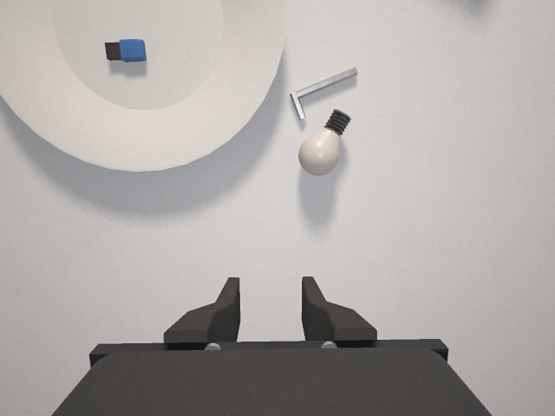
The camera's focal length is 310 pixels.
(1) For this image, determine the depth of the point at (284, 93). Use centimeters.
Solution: 25.7 centimetres.
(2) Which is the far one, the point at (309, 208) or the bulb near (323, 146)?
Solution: The point at (309, 208).
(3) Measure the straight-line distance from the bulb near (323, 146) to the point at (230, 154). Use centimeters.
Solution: 8.2 centimetres.
